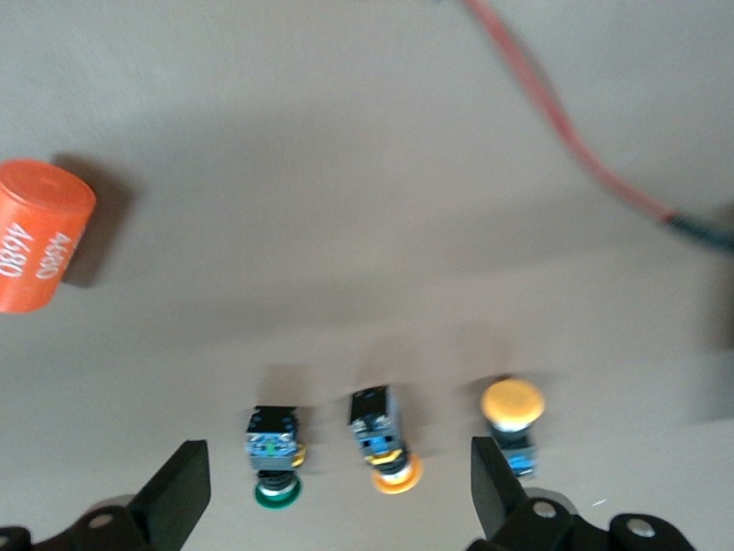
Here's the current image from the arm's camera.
Prompt: Should someone behind the camera, looking the same way, grab the yellow-capped button at pixel column 513, row 402 with their right or left hand to avoid reaching across their body?
Response: Right

Prompt: To push the yellow-capped button at pixel column 513, row 402 away from the orange cylinder at pixel column 47, row 206, which side of the yellow-capped button at pixel column 513, row 402 does my hand go on, right or left, from the camera's view?
Response: Left

Prompt: If the orange cylinder at pixel column 47, row 206 gets towed away from the middle of the image, which side goes last, left or right?
Response: Right

